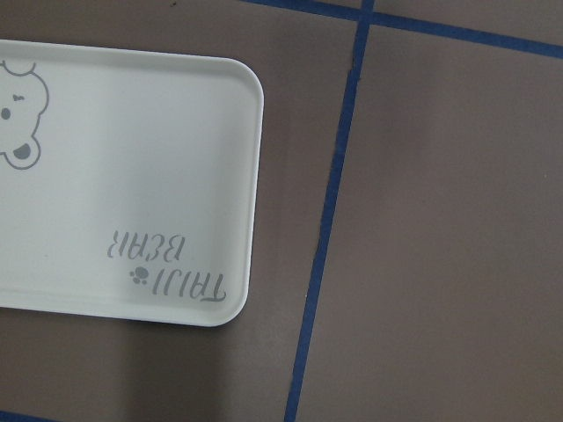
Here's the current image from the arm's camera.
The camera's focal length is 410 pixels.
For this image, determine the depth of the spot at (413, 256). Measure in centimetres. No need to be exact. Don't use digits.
thirty-five centimetres

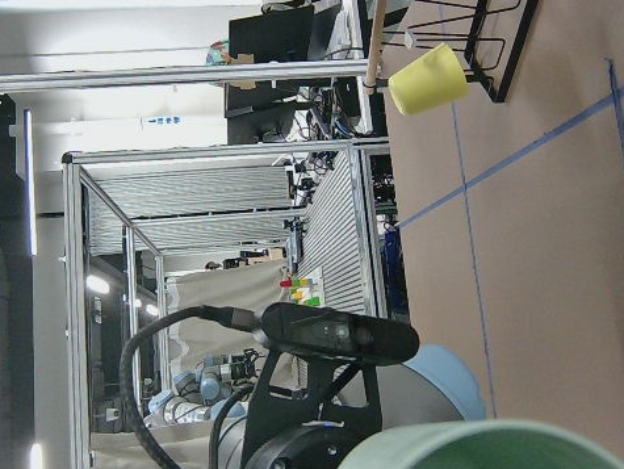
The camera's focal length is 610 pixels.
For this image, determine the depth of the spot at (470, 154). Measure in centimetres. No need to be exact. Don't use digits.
ninety-seven centimetres

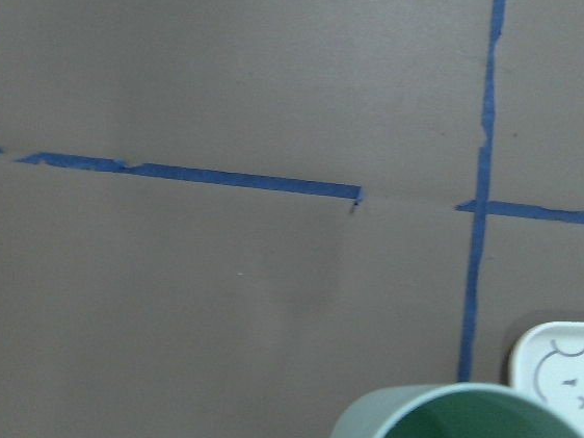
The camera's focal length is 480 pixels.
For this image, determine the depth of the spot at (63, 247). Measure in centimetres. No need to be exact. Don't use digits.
thirty-six centimetres

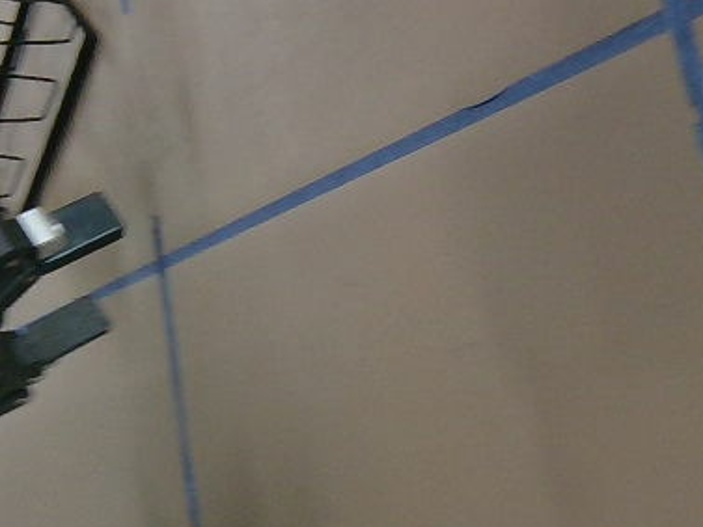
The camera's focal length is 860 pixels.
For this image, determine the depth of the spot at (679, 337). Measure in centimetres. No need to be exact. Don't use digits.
thirty-seven centimetres

